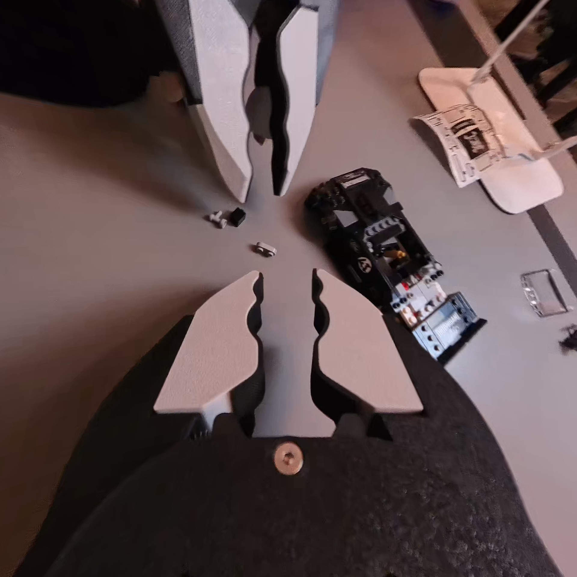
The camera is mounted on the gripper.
Q1. How much is the distance from the surface at (145, 288) to the printed sheet at (462, 140) (cm)?
A1. ~36.6 cm

Q2. How much is the distance from the surface at (27, 421) to the surface at (58, 189) (cm)?
A2. ~13.4 cm

Q3. How much is the distance from the surface at (465, 378) to the surface at (321, 129) (cm)?
A3. ~26.5 cm

Q4. How much is the distance from the surface at (542, 264) to the surface at (419, 279) (cm)?
A4. ~21.5 cm

Q5. Which of the surface at (321, 129) and the printed sheet at (462, 140) is the camera farther from?
A5. The printed sheet at (462, 140)

Q6. Need to know how much deeper the surface at (419, 279) is than the surface at (27, 421). In cm, please.
A6. ~7.4 cm

Q7. the depth at the surface at (145, 288) (cm)?
A7. ~15.3 cm

